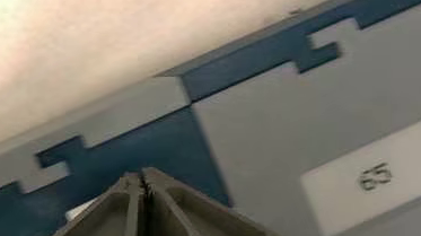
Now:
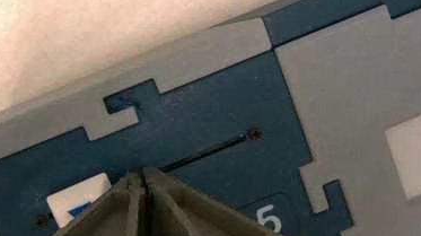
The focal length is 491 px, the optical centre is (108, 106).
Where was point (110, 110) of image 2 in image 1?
[42, 164]
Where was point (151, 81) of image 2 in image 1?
[80, 138]
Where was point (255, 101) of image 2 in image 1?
[177, 152]
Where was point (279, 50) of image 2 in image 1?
[196, 105]
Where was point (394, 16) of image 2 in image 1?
[301, 71]
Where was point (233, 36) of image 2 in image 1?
[153, 95]
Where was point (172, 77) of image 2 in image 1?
[99, 133]
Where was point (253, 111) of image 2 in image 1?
[175, 162]
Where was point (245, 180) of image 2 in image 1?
hidden
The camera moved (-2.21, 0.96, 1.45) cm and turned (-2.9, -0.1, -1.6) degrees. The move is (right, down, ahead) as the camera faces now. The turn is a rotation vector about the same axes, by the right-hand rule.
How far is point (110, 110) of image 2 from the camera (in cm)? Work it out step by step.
Same point in image 1: (42, 164)
Lens distortion: small
Corrected for the turn = (42, 164) rotated by (2.9, 0.1, 1.6) degrees = (42, 137)
Parallax in x = 42 - 110 = -68 px
Pixels from centre = 42 - 108 = -66 px
Depth = (focal length * move right - pixels from centre * move ahead) / parallax = (491 * (-2.21) - (-66) * 1.45) / (-68) = (-1085.11 - (-95.7)) / (-68) = -989.41 / (-68) = 14.6 cm
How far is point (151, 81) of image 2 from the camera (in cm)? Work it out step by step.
Same point in image 1: (80, 138)
Lens distortion: small
Corrected for the turn = (80, 138) rotated by (2.9, 0.1, 1.6) degrees = (80, 112)
Parallax in x = 80 - 151 = -71 px
Pixels from centre = 80 - 108 = -28 px
Depth = (focal length * move right - pixels from centre * move ahead) / parallax = (491 * (-2.21) - (-28) * 1.45) / (-71) = (-1085.11 - (-40.6)) / (-71) = -1044.51 / (-71) = 14.7 cm
